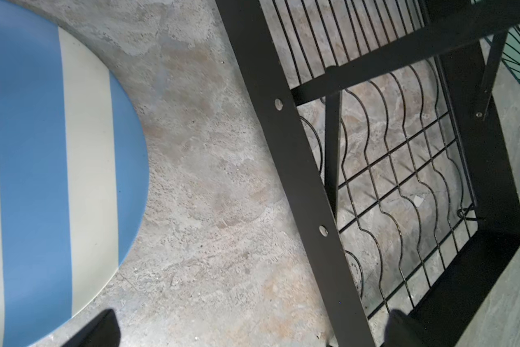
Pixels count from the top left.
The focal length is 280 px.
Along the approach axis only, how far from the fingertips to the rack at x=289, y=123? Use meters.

0.121 m.

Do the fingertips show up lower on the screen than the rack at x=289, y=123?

Yes.

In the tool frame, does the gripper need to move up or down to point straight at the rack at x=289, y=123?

Up.

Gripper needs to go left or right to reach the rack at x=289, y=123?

Right.

